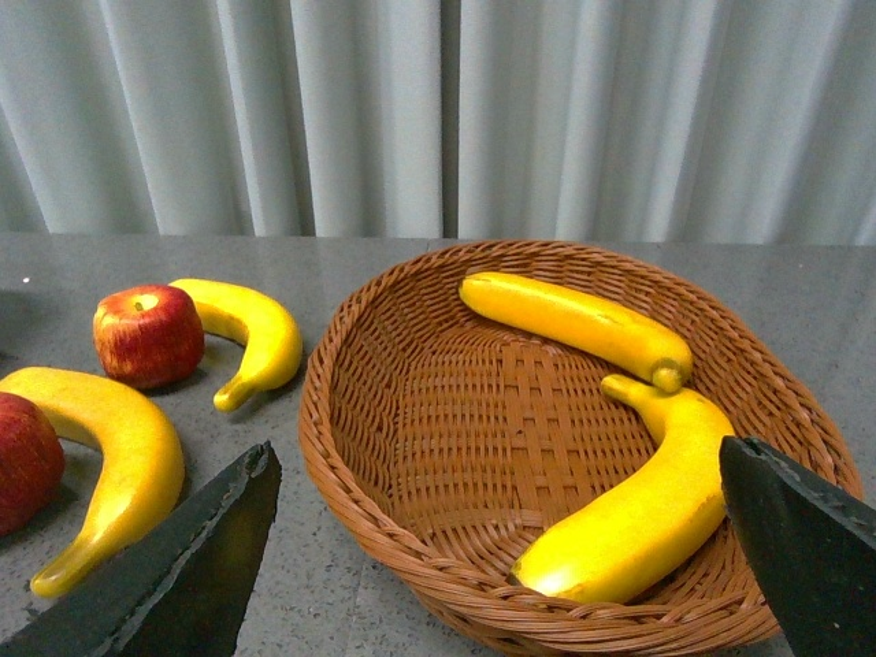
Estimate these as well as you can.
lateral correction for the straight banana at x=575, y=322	right
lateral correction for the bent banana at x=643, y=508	right
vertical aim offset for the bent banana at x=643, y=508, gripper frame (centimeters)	down: 10.8
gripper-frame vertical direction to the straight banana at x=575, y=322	down
